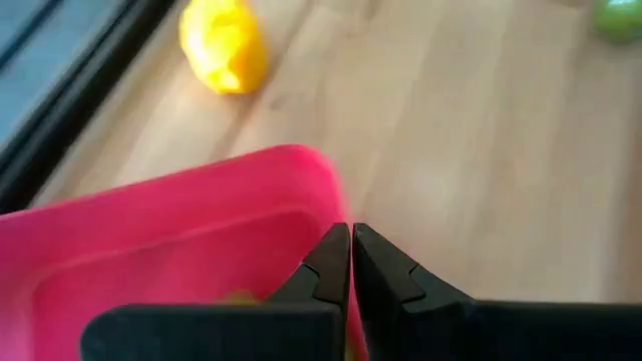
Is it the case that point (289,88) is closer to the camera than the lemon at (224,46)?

No

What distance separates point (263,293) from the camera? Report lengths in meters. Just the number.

0.175

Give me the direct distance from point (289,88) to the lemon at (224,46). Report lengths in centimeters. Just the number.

5.2

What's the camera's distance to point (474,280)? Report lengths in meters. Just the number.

0.176

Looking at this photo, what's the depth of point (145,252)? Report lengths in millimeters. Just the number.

183

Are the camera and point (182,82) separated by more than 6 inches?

Yes

